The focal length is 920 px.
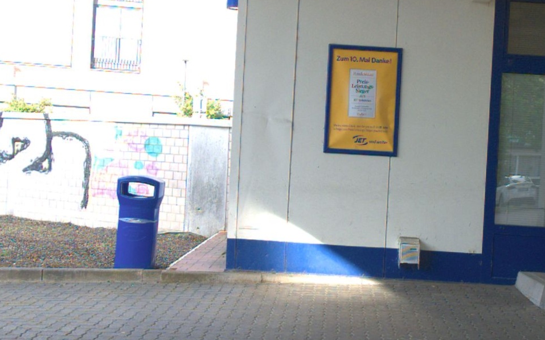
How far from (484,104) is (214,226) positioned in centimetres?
603

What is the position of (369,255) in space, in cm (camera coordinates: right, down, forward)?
(98, 82, 923)

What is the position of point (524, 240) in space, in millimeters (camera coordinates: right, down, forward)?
(2548, 682, 9173)

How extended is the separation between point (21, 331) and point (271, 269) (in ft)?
9.14

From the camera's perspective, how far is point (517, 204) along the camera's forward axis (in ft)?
30.3

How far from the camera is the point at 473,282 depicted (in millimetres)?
9168

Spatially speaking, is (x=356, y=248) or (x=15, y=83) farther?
(x=15, y=83)

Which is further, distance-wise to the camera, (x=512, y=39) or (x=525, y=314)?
(x=512, y=39)

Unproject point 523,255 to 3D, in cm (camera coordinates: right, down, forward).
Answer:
(254, 82, 916)

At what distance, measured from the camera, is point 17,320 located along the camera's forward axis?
299 inches

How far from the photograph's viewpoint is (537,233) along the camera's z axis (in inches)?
361

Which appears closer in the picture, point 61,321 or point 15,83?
point 61,321

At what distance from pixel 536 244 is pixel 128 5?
1297 inches

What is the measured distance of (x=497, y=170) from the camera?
9.16 metres

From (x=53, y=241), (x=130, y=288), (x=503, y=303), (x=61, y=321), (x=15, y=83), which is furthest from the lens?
(x=15, y=83)

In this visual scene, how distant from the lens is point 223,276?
918cm

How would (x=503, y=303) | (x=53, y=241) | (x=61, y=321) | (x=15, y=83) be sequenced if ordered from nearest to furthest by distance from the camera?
(x=61, y=321) < (x=503, y=303) < (x=53, y=241) < (x=15, y=83)

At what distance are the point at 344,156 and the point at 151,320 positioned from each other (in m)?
2.76

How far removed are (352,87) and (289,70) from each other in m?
0.65

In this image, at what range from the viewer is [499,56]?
9166 mm

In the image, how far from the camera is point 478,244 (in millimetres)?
9156

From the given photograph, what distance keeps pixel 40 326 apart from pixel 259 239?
2633 millimetres

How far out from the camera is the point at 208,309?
8005 millimetres
